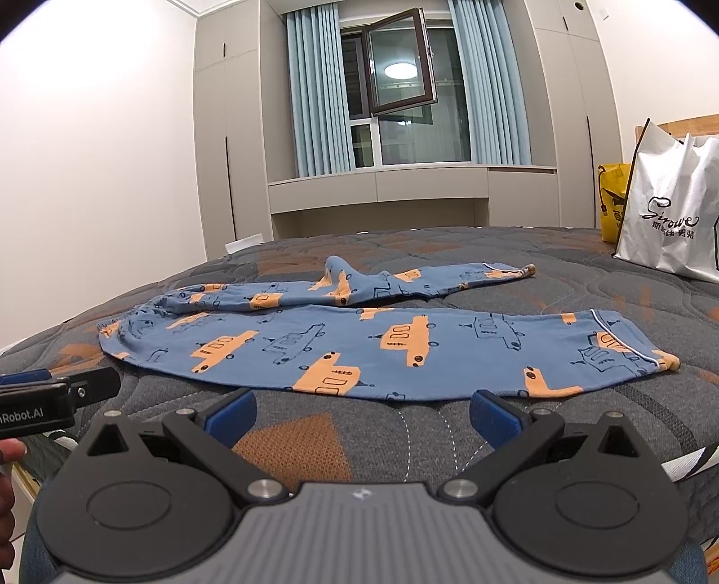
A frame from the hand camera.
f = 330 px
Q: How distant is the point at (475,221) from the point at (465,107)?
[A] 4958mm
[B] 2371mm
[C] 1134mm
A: [C]
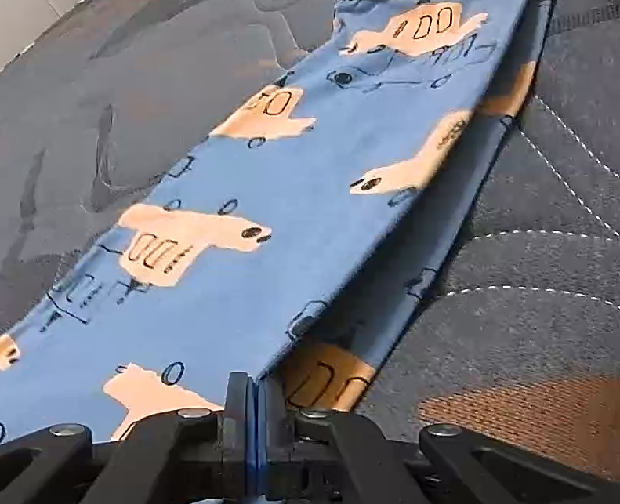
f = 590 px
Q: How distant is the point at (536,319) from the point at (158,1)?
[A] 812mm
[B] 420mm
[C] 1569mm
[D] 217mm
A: [A]
